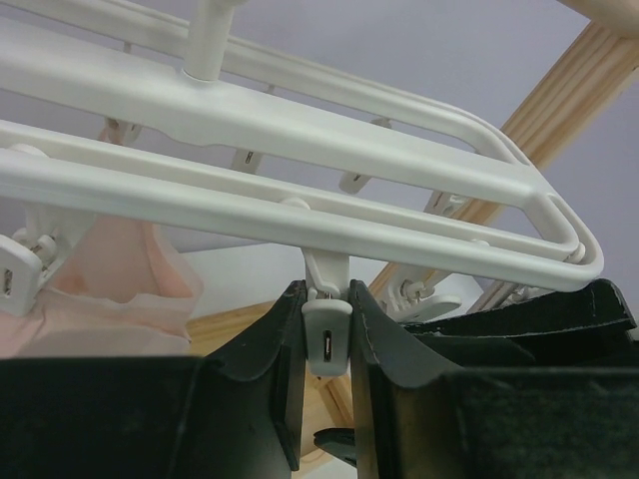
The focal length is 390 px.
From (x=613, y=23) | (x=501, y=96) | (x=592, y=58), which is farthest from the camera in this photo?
(x=501, y=96)

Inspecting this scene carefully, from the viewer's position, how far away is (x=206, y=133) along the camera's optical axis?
133mm

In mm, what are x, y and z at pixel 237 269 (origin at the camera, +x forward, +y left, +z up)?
(686, 154, -52)

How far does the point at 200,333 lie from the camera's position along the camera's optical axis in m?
0.554

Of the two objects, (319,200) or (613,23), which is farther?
(613,23)

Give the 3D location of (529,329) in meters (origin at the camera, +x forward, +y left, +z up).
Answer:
(0.165, -0.088, -0.038)

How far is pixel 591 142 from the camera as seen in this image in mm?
750

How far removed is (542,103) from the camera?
291 mm

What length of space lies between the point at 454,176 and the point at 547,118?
0.568ft

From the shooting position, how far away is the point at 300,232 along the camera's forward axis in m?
0.117

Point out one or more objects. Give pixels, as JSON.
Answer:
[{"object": "pale pink cloth", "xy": [101, 293]}]

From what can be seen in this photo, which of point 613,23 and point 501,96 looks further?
point 501,96

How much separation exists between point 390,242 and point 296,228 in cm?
3.3

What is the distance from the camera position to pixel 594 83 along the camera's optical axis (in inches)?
10.39

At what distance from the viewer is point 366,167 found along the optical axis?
16.0 centimetres

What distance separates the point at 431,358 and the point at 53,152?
4.28 inches

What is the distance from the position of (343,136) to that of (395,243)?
0.053 metres

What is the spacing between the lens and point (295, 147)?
5.80 inches
